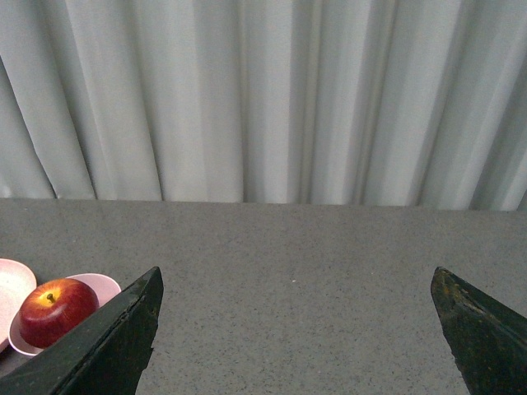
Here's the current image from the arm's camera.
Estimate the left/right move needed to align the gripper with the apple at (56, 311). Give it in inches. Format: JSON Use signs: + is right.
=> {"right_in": -9.1}
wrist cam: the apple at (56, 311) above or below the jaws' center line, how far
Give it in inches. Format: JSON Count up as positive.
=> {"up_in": -8.1}
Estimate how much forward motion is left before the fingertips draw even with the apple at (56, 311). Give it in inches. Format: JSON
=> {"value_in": 6.5}
